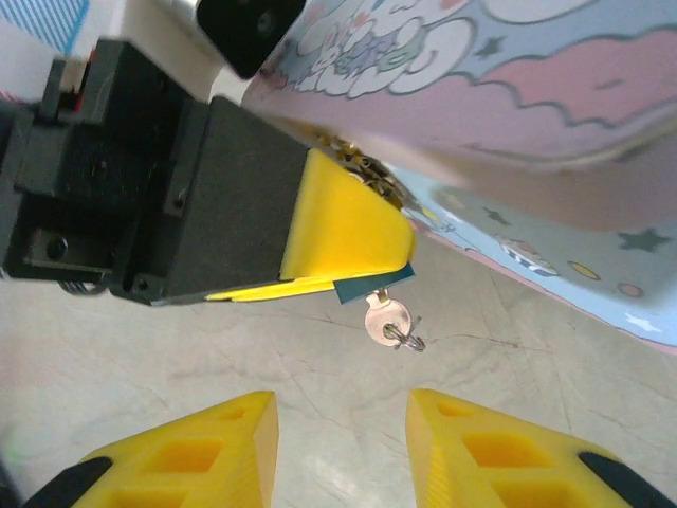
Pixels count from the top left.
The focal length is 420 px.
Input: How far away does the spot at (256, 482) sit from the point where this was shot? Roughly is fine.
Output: 8 cm.
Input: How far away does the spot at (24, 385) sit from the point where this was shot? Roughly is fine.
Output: 41 cm.
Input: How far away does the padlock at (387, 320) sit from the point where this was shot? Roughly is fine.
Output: 13 cm.
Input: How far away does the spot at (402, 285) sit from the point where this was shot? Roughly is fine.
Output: 21 cm.
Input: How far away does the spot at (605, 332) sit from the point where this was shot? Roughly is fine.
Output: 16 cm.
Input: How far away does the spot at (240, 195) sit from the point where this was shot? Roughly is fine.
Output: 11 cm.
